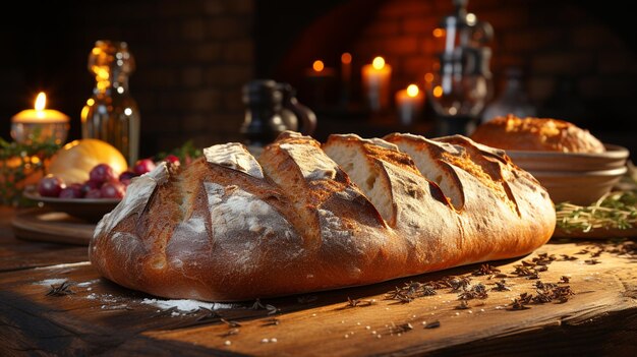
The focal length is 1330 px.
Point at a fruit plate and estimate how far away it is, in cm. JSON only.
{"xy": [76, 205], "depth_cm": 129.3}
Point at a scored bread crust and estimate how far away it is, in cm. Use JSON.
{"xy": [321, 217], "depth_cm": 102.7}
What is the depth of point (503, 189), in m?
1.180
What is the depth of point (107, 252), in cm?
105.1
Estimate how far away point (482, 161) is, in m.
1.224
